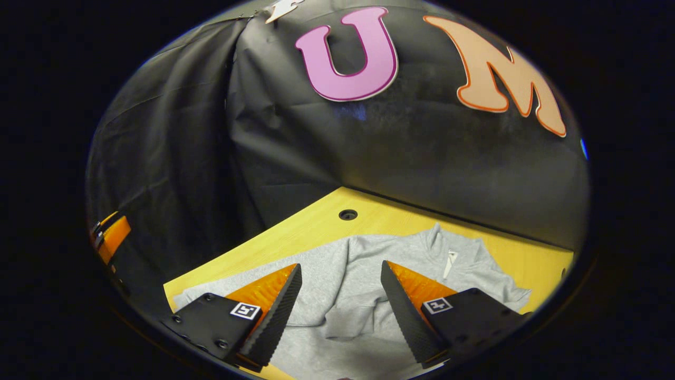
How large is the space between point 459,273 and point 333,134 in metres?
0.512

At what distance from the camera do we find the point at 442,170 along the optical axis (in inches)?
13.62

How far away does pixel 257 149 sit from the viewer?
0.649 meters

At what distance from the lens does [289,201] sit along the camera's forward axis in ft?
2.434

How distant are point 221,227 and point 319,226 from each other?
1.953ft

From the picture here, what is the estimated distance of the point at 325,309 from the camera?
210 millimetres

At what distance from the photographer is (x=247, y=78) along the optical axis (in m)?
0.470

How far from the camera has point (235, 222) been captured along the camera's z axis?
2.489 feet

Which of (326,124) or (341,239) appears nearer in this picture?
(341,239)

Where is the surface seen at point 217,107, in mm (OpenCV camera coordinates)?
(-573, -467, 551)

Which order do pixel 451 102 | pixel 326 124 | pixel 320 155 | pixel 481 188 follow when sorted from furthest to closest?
pixel 320 155
pixel 326 124
pixel 481 188
pixel 451 102

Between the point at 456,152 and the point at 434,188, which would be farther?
the point at 434,188

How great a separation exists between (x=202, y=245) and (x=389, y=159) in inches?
38.88

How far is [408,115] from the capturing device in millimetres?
321

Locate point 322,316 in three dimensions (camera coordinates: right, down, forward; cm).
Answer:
(-2.3, 21.5, 19.9)

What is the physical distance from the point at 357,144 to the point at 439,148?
22.1 centimetres

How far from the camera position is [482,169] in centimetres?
27.5

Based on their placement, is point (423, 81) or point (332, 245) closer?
point (423, 81)

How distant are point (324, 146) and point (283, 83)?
0.300 metres

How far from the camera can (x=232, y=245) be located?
2.481 feet

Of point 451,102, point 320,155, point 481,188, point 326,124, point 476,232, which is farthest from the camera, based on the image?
point 320,155

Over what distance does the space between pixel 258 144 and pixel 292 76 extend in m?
0.363

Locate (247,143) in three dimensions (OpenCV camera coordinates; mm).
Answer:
(-405, -257, 654)
